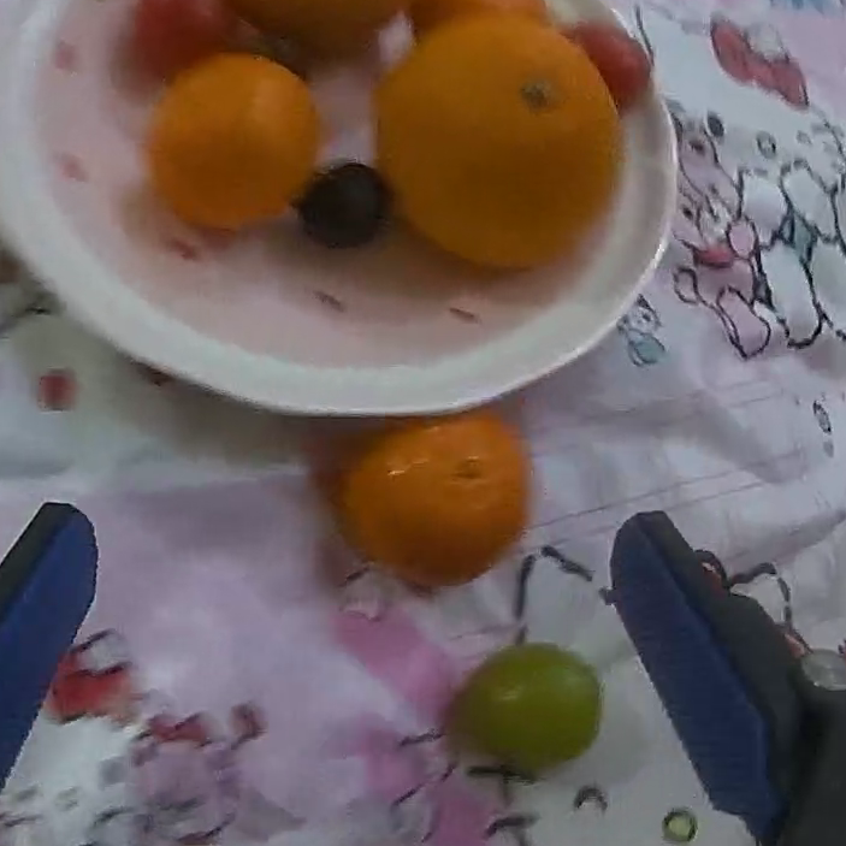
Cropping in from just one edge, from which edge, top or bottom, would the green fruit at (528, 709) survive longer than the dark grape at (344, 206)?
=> Top.
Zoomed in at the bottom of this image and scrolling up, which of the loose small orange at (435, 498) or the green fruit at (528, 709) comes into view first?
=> The green fruit.
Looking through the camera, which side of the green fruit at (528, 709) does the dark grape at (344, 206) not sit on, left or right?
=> Right.
